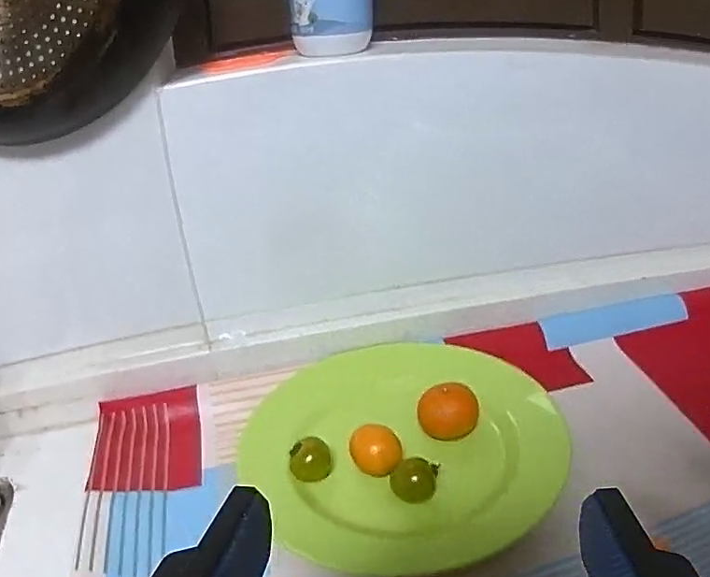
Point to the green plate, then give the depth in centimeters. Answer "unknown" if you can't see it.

(404, 548), 29.6 cm

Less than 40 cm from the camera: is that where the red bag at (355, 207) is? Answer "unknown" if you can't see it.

unknown

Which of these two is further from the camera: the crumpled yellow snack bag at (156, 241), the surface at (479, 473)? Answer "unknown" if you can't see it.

unknown

